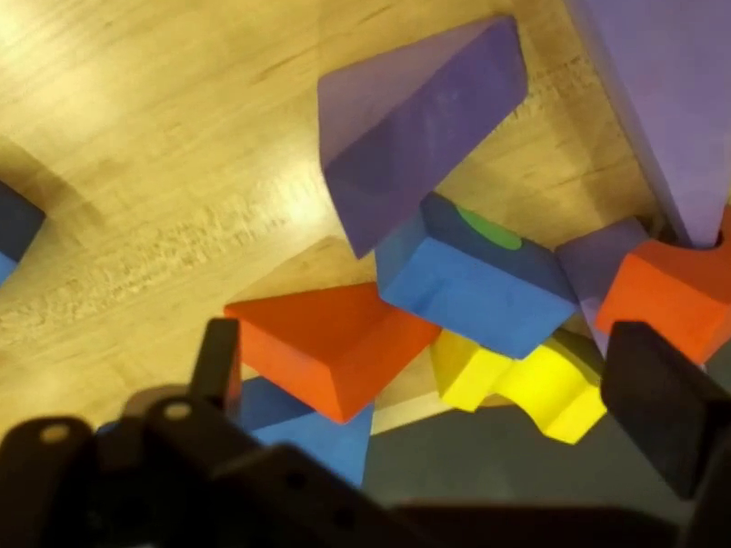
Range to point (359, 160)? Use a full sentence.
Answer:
Point (359, 160) sits 21.0 cm from the camera.
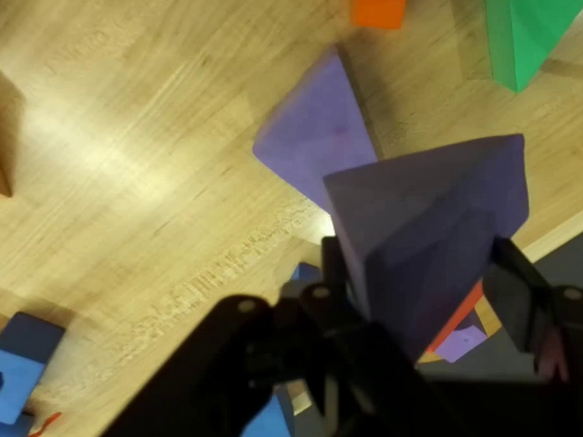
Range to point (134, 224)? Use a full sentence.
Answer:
Point (134, 224) sits 34.0 cm from the camera.
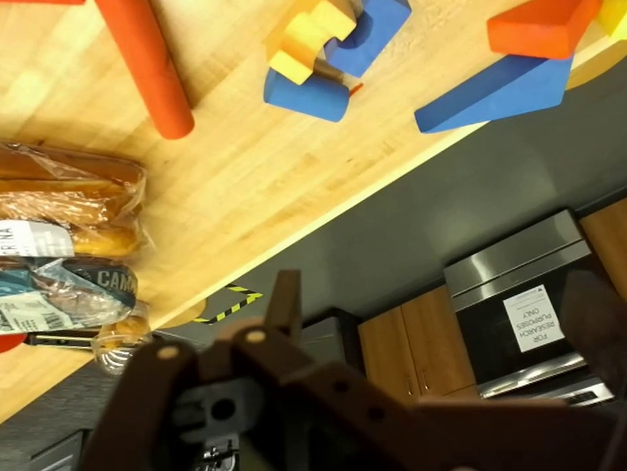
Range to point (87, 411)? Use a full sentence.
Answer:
Point (87, 411) sits 366.5 cm from the camera.
